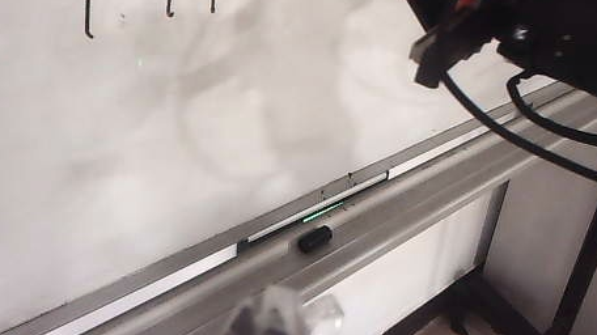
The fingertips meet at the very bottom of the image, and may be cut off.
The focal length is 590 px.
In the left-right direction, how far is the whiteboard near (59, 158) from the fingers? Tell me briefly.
Something like 0.147 meters left.

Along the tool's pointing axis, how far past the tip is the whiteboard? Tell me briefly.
0.229 meters more.

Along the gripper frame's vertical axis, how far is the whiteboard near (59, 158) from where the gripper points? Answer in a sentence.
Go 0.134 meters down.

